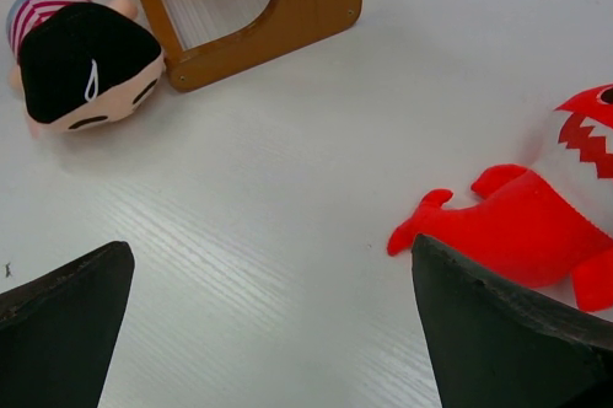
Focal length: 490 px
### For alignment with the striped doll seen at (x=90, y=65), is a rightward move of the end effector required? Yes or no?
no

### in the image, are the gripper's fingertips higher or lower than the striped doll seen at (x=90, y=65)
lower

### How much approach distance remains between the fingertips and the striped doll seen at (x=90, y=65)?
22.7 centimetres

